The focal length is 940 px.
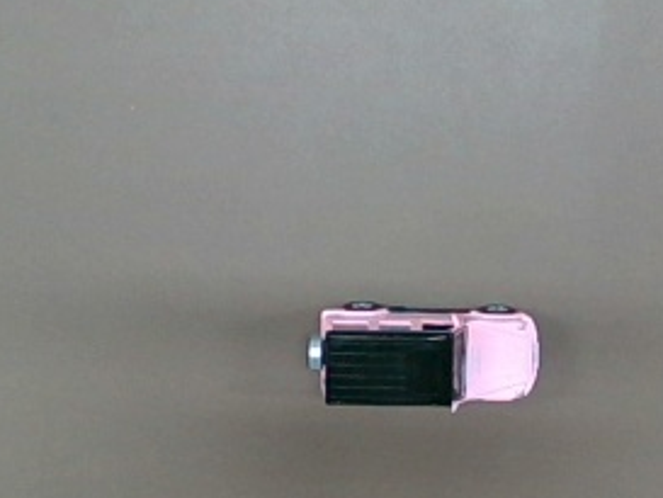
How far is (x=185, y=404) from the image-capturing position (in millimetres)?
583

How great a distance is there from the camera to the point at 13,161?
0.572m

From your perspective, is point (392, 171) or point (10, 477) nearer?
point (392, 171)

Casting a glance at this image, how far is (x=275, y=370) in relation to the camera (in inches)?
22.66

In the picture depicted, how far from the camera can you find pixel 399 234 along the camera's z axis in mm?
557

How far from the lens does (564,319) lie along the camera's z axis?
1.820ft

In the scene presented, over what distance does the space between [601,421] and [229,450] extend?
226mm

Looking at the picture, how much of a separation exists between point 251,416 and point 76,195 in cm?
16.8

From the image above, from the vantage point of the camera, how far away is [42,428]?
1.948 feet

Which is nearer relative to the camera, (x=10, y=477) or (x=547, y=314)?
(x=547, y=314)

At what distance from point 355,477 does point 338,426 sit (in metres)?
0.034

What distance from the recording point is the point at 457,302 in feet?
1.835

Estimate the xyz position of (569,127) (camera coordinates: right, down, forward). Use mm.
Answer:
(139, -71, 538)

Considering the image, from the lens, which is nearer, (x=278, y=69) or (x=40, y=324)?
(x=278, y=69)

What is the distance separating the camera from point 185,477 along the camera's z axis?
59.0 centimetres

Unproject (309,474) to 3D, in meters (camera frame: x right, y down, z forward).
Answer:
(-0.012, 0.138, 0.583)

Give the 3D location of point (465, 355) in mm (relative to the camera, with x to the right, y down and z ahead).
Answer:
(76, 60, 526)

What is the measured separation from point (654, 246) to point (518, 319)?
9.5cm

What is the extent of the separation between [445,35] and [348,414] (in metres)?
0.233

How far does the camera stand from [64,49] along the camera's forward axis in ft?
1.835

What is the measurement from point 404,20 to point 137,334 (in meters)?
0.245
